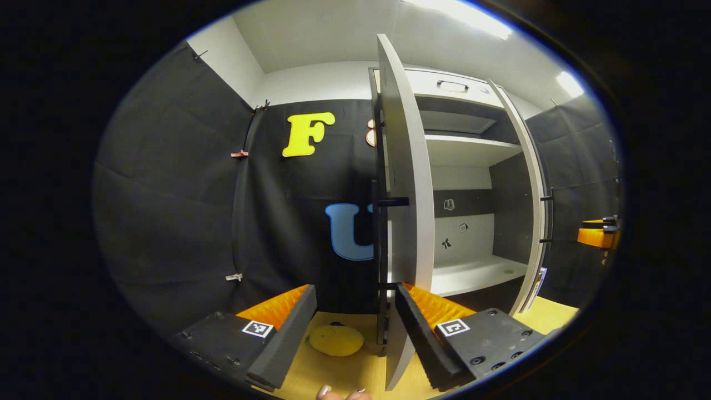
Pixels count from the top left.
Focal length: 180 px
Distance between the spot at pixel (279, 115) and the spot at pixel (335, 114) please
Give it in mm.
340 mm.
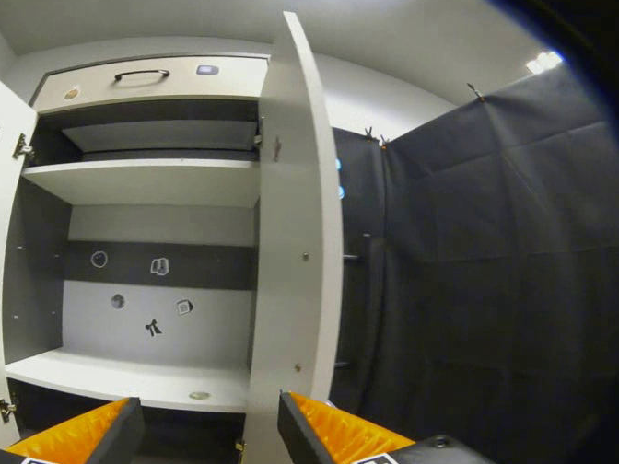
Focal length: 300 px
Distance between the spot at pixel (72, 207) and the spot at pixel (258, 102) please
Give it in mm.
536 mm.
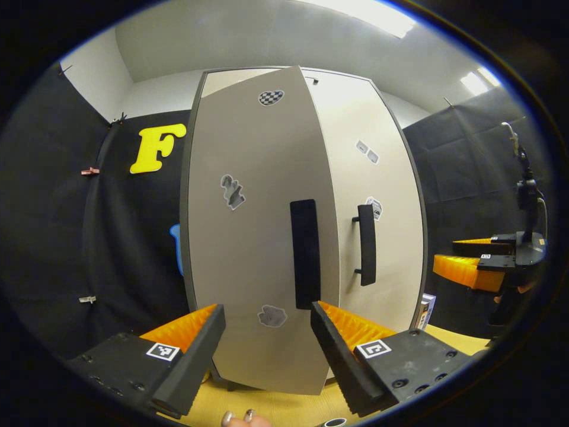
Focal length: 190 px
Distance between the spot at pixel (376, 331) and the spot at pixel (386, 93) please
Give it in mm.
2328 mm.
